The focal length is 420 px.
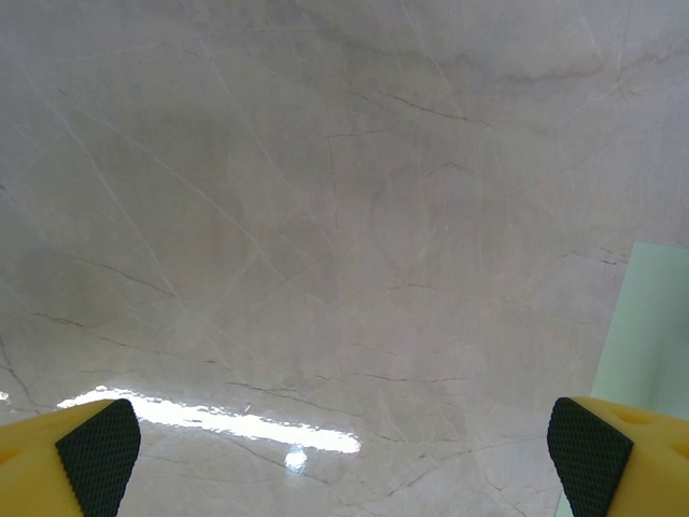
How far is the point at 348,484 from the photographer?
0.499 ft

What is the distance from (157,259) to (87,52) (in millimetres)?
51

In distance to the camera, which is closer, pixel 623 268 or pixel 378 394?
pixel 378 394

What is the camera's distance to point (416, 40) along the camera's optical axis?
125 millimetres

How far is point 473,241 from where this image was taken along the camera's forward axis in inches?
5.85

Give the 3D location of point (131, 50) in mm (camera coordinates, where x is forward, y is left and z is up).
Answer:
(100, 49, 50)

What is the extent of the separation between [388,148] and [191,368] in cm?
8.8

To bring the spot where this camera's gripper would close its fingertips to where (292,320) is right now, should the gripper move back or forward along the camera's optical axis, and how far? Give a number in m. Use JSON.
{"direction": "forward", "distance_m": 0.038}

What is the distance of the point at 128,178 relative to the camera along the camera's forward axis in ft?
0.35

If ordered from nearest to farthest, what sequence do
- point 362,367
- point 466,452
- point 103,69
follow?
point 103,69, point 362,367, point 466,452

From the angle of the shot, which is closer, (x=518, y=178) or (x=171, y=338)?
(x=171, y=338)

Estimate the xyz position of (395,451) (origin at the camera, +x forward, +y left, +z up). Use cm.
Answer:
(15.7, -2.1, -7.2)

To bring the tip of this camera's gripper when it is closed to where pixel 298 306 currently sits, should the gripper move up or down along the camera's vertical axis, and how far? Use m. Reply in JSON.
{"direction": "up", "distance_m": 0.021}

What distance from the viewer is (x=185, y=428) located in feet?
0.41

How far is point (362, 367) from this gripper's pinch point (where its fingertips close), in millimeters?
51

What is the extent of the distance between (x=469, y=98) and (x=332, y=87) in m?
0.05

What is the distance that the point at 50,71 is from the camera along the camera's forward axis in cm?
9.5

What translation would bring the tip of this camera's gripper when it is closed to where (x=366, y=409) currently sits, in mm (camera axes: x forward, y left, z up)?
(55, -9, -17)

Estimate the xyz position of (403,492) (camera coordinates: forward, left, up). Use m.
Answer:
(0.163, -0.025, -0.090)

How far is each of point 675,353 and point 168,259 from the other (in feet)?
0.78

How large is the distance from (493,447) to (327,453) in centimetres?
7.6

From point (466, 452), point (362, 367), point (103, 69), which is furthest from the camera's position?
point (466, 452)

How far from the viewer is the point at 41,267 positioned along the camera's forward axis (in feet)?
0.34

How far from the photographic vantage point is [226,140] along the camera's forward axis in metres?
0.11

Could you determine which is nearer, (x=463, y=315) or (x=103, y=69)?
(x=103, y=69)

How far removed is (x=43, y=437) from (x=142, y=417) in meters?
0.05

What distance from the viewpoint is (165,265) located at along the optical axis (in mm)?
114
